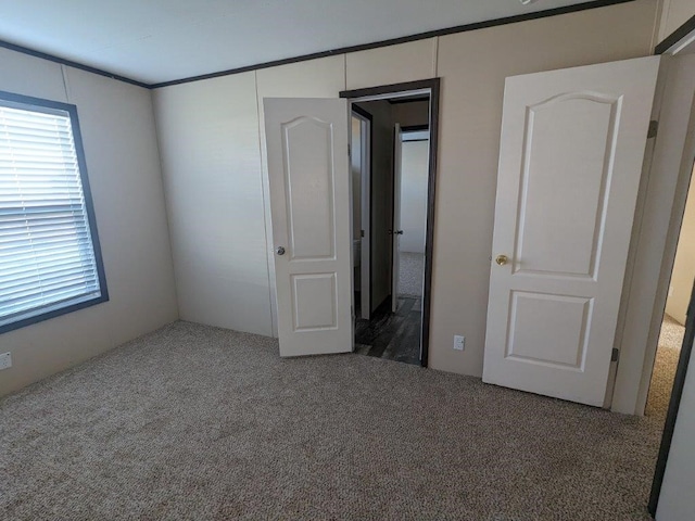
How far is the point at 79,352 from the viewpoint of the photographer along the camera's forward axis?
2785 millimetres

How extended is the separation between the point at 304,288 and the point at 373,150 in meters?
1.70

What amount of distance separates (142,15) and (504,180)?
244cm

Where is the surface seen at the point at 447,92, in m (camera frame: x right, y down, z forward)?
(0.70, -1.16, 2.23)

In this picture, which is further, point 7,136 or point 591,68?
point 7,136

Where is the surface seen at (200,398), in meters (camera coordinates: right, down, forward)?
(-1.05, 0.98, 2.29)

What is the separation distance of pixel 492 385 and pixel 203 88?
3536 millimetres

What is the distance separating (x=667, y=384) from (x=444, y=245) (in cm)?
189

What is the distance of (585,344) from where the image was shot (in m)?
2.06

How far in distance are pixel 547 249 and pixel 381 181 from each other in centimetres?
211

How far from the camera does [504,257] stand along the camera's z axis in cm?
216

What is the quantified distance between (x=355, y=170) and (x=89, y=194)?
271cm

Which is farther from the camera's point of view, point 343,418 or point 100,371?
point 100,371

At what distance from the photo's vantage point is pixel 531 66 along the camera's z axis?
79.4 inches

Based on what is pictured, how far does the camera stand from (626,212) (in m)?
1.84

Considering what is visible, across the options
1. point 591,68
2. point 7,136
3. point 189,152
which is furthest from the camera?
point 189,152

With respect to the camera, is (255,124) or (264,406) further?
(255,124)

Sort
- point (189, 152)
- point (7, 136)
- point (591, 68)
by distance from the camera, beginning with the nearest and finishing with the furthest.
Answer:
point (591, 68), point (7, 136), point (189, 152)

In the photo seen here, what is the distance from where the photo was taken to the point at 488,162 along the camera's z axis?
2.20 metres

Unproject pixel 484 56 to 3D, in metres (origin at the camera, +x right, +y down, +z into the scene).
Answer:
(0.90, -1.33, 2.11)

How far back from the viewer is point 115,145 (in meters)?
2.97

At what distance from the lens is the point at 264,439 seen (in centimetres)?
190

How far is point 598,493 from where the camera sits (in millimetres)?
1533
